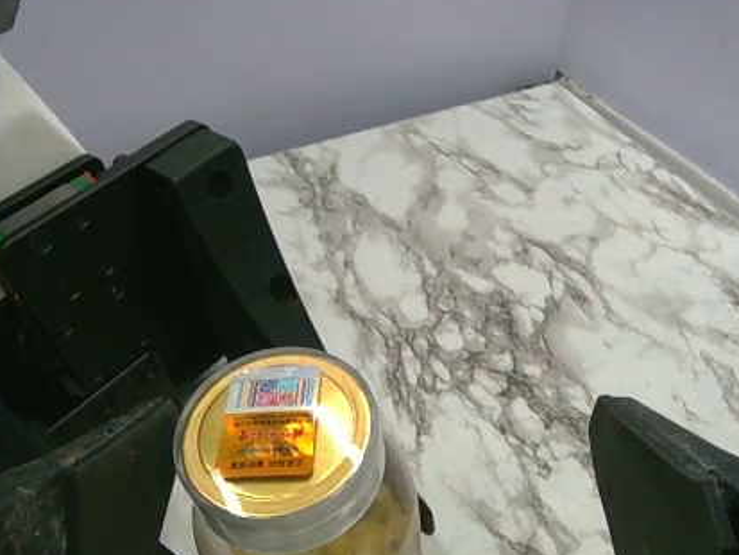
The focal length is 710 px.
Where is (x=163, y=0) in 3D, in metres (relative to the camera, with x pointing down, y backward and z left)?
(-0.235, -0.627, 0.175)

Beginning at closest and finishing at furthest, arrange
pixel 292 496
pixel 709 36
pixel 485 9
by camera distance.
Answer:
pixel 292 496, pixel 709 36, pixel 485 9

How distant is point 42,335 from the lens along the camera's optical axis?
0.17 m

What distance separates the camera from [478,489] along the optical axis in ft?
1.51

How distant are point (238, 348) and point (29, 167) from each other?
0.233 feet

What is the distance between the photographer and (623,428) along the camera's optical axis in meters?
0.12

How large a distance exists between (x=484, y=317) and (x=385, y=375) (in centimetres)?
10.1

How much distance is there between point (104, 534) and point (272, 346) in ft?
0.27

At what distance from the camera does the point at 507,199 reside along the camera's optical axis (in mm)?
686

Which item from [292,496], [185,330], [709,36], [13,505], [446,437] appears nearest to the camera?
[13,505]

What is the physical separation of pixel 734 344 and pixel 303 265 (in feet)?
1.20

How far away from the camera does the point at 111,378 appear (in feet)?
0.62

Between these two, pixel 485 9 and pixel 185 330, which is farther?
pixel 485 9

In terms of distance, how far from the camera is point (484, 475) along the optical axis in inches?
18.42

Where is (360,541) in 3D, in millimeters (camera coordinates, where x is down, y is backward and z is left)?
(51, -134, 2)

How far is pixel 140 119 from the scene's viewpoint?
0.68 metres

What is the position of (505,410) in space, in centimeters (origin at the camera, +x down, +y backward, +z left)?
(9.8, -50.7, -10.0)

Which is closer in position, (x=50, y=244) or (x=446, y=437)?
(x=50, y=244)

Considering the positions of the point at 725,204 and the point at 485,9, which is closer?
the point at 725,204

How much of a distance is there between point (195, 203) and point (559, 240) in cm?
52.0

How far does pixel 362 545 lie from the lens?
135 mm

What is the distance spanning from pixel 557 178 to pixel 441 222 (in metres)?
0.15

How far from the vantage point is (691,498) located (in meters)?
0.09
